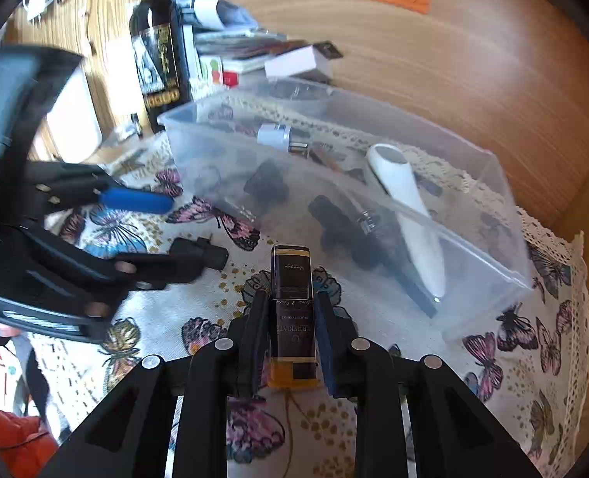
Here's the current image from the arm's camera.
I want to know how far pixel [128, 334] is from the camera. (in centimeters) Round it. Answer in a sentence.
I'd say 12 centimetres.

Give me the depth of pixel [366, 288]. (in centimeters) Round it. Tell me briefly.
Approximately 15 centimetres.

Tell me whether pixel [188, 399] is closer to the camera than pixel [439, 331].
yes

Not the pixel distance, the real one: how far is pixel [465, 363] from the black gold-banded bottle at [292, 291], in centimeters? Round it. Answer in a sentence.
It comes to 13 centimetres.

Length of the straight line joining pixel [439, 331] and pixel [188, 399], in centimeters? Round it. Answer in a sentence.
I'd say 15 centimetres.

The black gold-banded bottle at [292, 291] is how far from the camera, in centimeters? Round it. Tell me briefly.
Looks like 12 centimetres.

